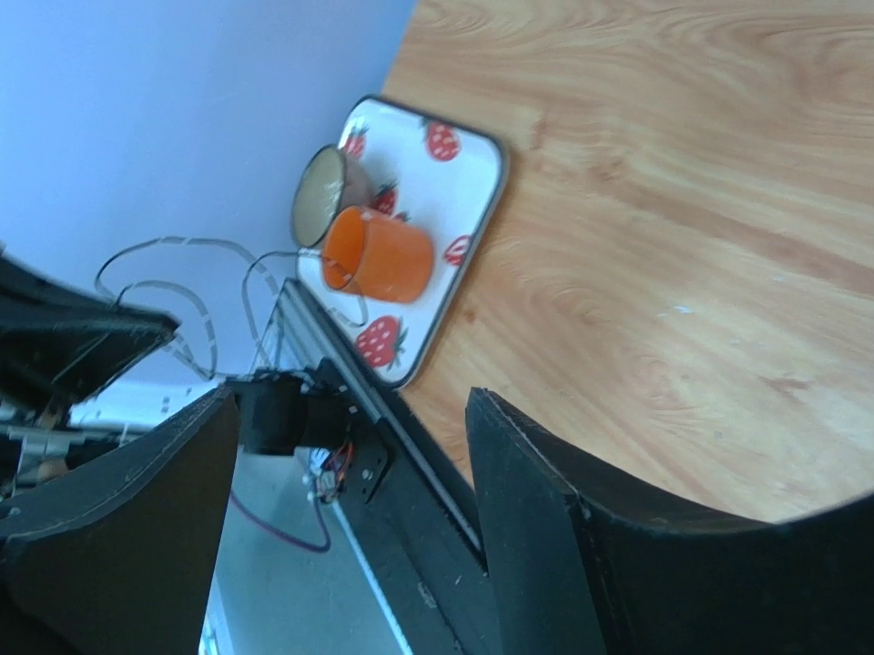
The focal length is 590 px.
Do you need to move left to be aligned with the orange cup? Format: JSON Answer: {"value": false}
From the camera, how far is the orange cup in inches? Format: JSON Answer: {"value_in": 21.9}
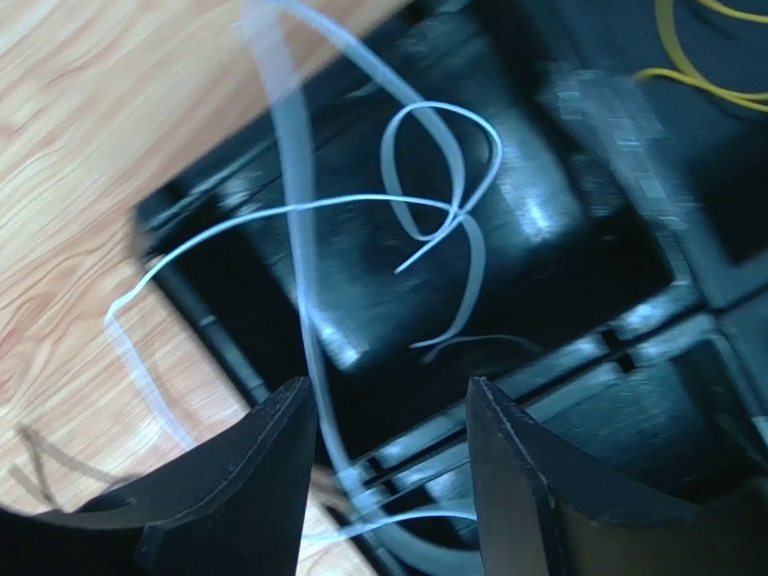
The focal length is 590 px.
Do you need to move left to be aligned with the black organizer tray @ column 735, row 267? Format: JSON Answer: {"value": false}
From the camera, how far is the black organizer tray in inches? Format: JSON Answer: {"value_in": 6.5}
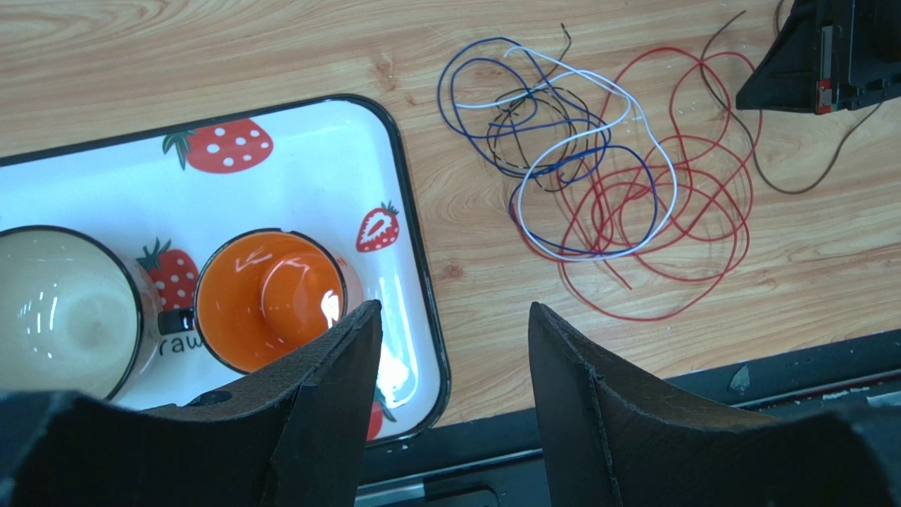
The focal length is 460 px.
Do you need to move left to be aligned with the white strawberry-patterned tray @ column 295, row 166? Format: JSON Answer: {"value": true}
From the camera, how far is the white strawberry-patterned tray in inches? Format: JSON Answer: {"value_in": 14.1}
